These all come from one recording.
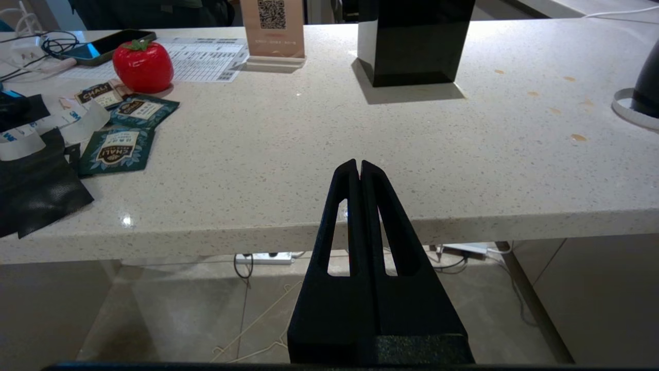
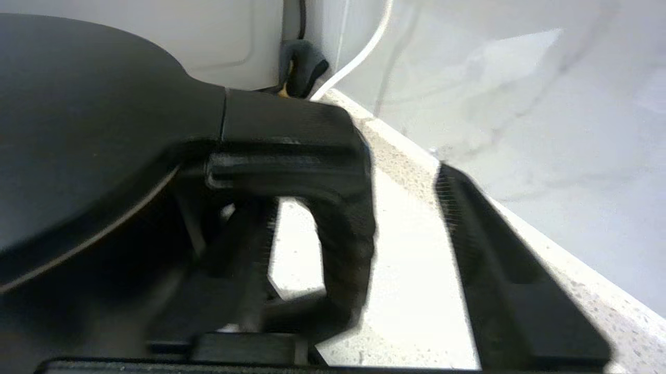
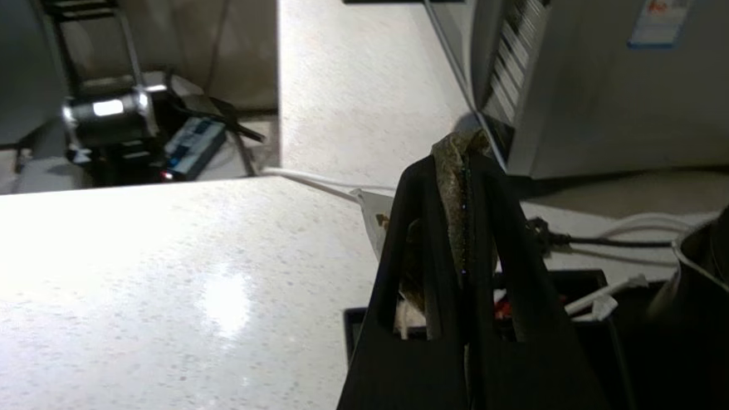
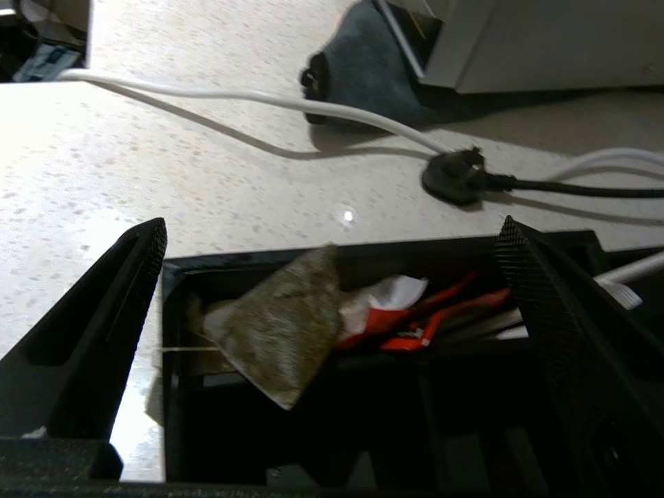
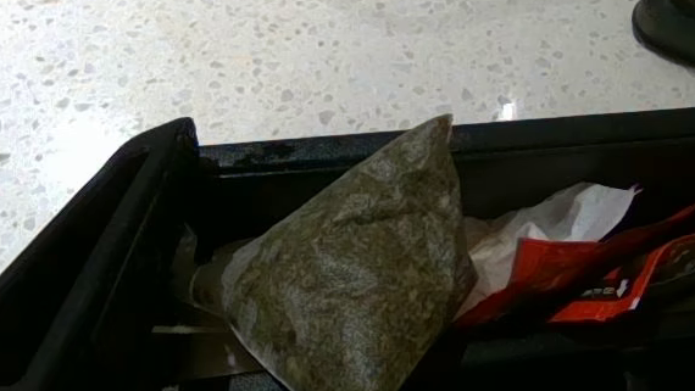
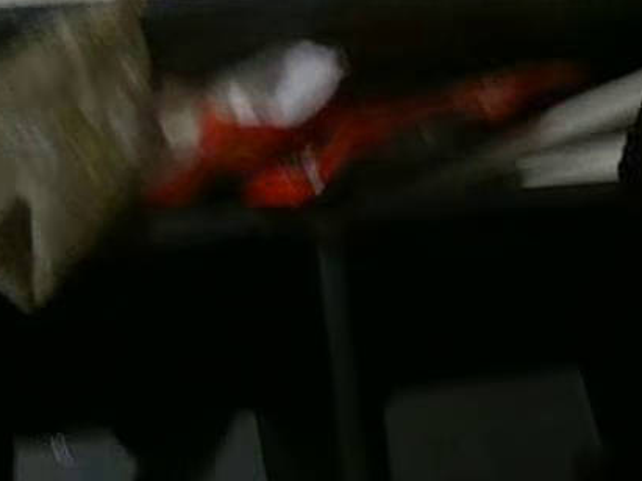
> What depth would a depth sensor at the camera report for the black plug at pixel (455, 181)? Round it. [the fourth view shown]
~0.29 m
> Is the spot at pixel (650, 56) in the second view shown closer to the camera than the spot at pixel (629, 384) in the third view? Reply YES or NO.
YES
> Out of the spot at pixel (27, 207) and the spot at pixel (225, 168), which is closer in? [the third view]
the spot at pixel (27, 207)
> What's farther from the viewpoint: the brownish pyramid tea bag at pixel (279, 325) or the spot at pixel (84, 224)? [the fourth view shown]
the spot at pixel (84, 224)
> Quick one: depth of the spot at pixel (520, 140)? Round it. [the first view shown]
~0.42 m
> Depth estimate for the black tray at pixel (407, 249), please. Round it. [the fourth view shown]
~0.16 m
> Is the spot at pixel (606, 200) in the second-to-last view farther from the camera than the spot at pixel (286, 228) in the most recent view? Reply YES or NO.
NO
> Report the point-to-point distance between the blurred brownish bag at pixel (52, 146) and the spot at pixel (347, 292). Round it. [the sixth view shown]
~0.05 m
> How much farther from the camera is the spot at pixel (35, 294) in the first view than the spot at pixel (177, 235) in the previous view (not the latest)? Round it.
0.85 m
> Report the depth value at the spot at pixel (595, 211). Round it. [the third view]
~0.55 m
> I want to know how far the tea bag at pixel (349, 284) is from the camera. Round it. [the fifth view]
~0.12 m
